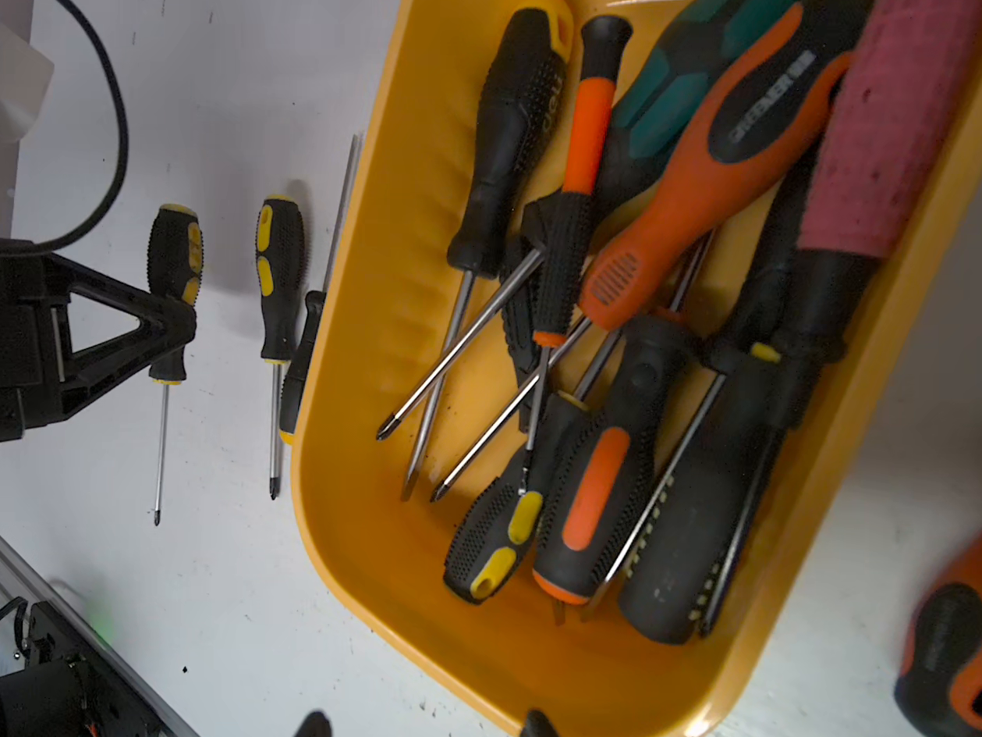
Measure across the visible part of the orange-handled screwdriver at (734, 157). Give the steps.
Real size ≈ 2.9 cm
Edges: (692, 118), (768, 189)
Size in pixels = √((768 − 692)² + (189 − 118)²) = 104 px
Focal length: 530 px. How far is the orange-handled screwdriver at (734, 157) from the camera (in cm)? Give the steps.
Depth = focal length × real size / size in pixels = 530 × 2.9 / 104 = 14.8 cm
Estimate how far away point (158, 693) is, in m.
0.376
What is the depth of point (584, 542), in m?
0.177
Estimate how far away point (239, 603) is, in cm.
32.6
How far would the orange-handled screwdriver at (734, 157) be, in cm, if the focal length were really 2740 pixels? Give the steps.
Depth = focal length × real size / size in pixels = 2740 × 2.9 / 104 = 76.4 cm
